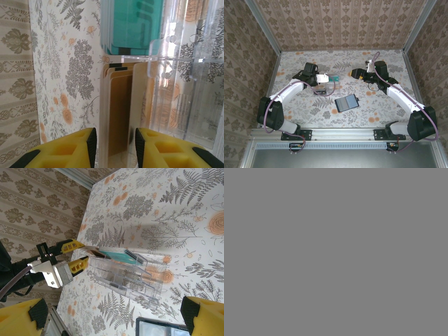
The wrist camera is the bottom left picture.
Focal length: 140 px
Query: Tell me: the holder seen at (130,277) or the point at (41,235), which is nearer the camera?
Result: holder seen at (130,277)
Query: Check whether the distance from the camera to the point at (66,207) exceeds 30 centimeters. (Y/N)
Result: Y
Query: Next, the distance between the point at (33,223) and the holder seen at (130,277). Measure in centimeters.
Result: 56.0
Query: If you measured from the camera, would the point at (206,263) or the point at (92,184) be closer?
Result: point at (206,263)
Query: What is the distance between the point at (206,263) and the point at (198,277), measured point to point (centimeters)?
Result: 3.0
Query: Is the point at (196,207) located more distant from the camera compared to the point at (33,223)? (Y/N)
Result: N
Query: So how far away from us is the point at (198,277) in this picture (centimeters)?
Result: 24.7
